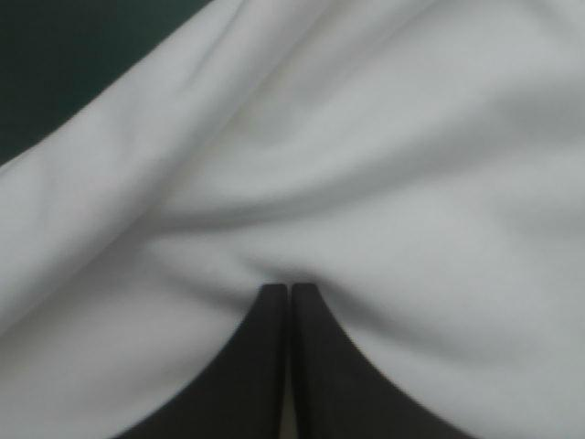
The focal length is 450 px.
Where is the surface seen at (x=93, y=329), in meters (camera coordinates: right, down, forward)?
(-0.053, 0.036, 0.124)

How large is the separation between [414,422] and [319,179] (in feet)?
0.22

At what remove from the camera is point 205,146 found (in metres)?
0.12

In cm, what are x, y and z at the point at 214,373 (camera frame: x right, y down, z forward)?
(-1.2, 3.0, 7.6)

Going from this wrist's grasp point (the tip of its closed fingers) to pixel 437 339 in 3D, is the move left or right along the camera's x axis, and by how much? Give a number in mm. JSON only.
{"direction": "right", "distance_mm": 37}

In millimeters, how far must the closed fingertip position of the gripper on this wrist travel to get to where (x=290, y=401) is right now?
23

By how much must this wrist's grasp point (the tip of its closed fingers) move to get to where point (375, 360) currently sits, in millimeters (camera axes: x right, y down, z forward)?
(21, 12, 1)

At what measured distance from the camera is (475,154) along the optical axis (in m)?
0.12

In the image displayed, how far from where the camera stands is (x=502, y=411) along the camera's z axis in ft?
0.39

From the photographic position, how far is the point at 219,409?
65 millimetres

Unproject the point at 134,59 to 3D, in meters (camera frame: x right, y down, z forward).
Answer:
(-0.042, -0.038, 0.125)

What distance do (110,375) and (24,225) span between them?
0.05 m

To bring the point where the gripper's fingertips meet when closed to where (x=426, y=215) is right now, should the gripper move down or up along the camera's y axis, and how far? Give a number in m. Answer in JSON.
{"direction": "up", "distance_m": 0.027}

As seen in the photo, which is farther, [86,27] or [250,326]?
[86,27]

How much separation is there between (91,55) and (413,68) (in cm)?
8.8

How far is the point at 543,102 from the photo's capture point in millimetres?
120

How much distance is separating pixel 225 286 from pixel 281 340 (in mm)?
30

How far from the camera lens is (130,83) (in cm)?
12.1

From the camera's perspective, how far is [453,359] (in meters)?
0.12

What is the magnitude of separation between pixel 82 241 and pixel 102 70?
4.7cm

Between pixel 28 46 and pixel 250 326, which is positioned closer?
pixel 250 326

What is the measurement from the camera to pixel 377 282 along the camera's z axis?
11.7 centimetres

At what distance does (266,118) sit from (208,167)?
2.0 centimetres

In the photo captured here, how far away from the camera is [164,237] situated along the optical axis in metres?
0.12
